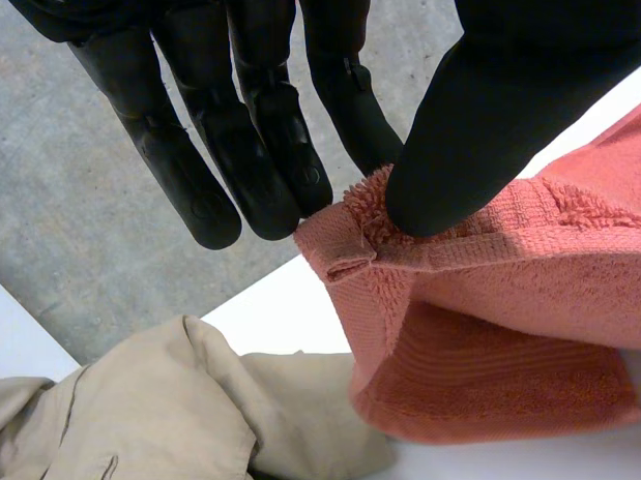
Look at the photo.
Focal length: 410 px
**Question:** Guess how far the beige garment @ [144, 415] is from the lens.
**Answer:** around 27.7 cm

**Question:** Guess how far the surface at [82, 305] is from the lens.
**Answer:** around 58.1 cm

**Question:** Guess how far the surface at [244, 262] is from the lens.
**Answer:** around 64.4 cm

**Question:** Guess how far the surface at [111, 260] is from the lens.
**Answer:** around 57.9 cm

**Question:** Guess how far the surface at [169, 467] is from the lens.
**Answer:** around 24.4 cm

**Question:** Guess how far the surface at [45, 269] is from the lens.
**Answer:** around 55.4 cm

